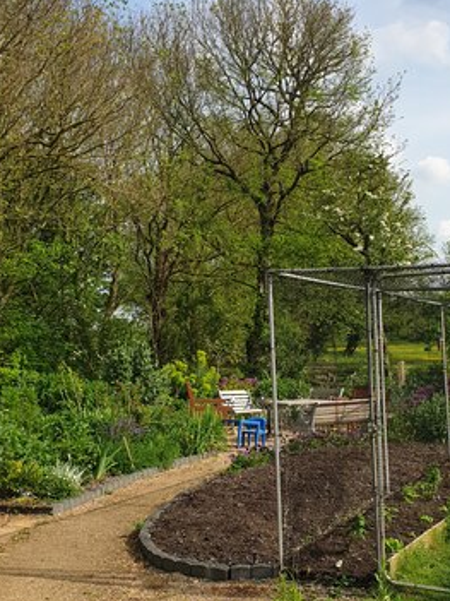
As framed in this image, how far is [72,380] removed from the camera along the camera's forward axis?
13714 mm

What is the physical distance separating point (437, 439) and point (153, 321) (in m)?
12.6

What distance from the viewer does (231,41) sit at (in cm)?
2288

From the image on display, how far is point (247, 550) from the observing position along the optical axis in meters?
7.35

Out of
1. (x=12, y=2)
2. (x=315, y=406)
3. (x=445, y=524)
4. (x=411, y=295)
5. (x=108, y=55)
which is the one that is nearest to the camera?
(x=445, y=524)

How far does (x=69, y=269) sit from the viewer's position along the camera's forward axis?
54.6ft

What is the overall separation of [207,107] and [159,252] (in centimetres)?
435

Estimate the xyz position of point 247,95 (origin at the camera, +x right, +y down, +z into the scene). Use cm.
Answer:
(61, -547, 2302)

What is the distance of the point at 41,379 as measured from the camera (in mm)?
14081

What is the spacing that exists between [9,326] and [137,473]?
5634 mm

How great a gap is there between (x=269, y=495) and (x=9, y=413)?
4218 millimetres

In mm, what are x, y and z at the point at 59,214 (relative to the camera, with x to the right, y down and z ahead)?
(-3304, -1697, 17349)

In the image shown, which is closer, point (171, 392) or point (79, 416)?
point (79, 416)

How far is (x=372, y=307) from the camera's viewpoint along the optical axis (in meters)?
6.34

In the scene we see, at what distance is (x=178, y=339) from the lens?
2224cm

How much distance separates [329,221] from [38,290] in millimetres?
9199

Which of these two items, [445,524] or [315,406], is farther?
[315,406]

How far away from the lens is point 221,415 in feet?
52.8

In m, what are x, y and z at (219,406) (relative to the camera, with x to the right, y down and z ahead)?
(-0.10, 2.03, 16.17)

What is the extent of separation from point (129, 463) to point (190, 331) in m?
10.6

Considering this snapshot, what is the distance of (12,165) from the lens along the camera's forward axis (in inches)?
578

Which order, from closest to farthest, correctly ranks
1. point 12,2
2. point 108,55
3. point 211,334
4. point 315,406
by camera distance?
point 315,406, point 12,2, point 108,55, point 211,334

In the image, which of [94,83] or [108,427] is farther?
[94,83]
